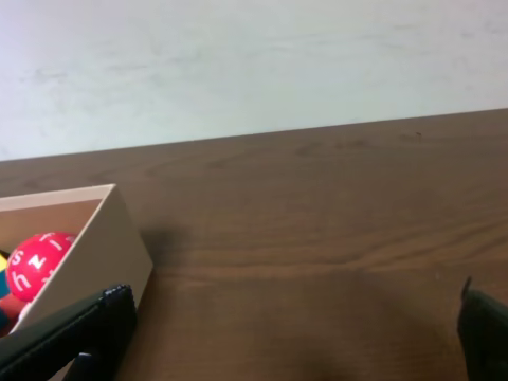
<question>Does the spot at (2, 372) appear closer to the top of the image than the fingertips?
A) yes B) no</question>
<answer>B) no</answer>
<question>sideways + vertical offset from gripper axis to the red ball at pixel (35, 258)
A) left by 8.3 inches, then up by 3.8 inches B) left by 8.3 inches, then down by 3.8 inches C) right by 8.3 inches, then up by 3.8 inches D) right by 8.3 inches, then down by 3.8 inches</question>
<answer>B) left by 8.3 inches, then down by 3.8 inches</answer>
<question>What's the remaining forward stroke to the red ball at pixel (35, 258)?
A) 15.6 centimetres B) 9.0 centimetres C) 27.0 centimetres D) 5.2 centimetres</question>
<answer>A) 15.6 centimetres</answer>
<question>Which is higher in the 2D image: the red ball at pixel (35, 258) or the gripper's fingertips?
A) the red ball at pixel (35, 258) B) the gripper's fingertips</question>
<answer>A) the red ball at pixel (35, 258)</answer>
